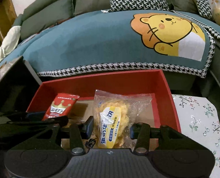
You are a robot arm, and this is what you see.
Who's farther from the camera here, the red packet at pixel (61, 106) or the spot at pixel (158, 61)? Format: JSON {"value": "spot at pixel (158, 61)"}
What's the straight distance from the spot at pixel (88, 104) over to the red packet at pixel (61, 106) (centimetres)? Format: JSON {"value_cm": 6.9}
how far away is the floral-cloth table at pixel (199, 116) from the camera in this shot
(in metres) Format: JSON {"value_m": 0.172}
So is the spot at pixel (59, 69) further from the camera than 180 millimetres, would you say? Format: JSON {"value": true}
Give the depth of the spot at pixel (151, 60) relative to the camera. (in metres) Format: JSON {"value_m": 0.291}
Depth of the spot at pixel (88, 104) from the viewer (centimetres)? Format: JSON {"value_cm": 25.2}
